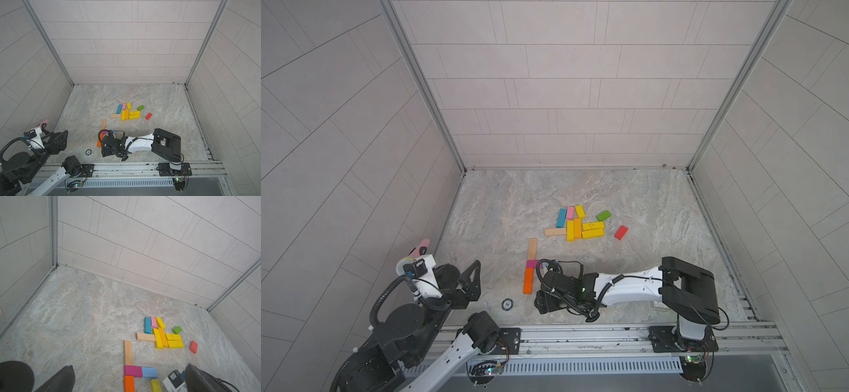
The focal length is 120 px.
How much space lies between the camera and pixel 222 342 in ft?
2.275

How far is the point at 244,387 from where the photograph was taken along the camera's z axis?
50.5cm

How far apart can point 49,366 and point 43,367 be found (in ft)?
0.043

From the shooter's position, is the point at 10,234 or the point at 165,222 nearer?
the point at 10,234

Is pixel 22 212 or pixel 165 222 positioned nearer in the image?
pixel 22 212

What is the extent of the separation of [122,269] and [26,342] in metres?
0.538

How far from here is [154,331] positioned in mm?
529

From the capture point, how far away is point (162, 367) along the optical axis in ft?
1.403

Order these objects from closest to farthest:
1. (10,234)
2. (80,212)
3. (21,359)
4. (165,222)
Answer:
(21,359)
(10,234)
(80,212)
(165,222)

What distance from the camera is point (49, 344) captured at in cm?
34.1

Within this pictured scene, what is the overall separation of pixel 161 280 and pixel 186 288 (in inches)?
8.18

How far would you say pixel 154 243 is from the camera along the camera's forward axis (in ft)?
2.179

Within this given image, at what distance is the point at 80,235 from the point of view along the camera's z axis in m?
0.606

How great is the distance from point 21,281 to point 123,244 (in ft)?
1.517

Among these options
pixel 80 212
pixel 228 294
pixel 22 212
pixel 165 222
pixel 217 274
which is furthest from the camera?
pixel 228 294

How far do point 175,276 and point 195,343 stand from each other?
0.404 m

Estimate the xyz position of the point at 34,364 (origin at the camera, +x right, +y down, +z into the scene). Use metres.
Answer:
(-0.244, 0.168, 0.294)

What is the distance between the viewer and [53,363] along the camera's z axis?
1.020 feet

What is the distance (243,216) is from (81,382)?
97.0 centimetres

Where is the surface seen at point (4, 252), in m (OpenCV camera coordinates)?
(-0.347, -0.107, 0.336)

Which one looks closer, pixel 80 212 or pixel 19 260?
pixel 19 260

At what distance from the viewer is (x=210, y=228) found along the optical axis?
25.55 inches

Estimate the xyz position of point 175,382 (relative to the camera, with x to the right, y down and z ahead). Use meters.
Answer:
(0.113, 0.207, 0.285)
